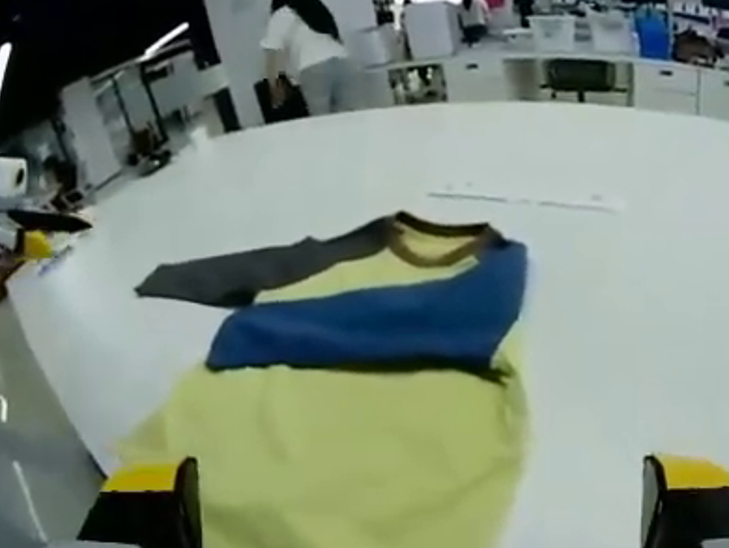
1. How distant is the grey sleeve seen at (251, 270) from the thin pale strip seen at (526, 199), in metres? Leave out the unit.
0.409
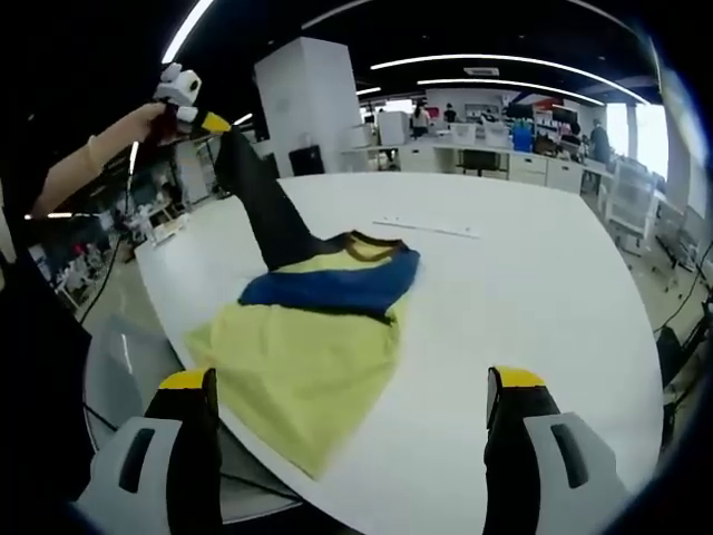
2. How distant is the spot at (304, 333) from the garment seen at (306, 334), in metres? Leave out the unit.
0.005
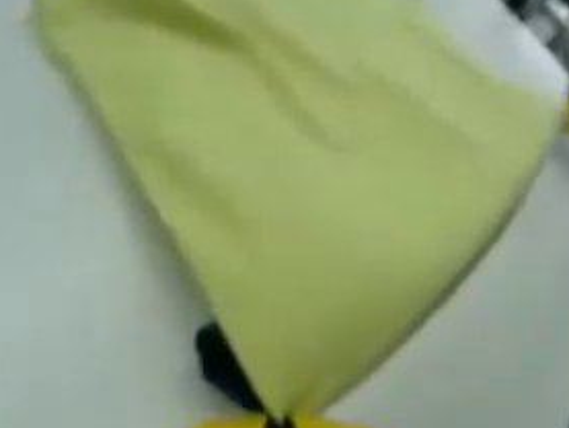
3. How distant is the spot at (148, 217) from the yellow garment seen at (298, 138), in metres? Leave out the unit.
0.072
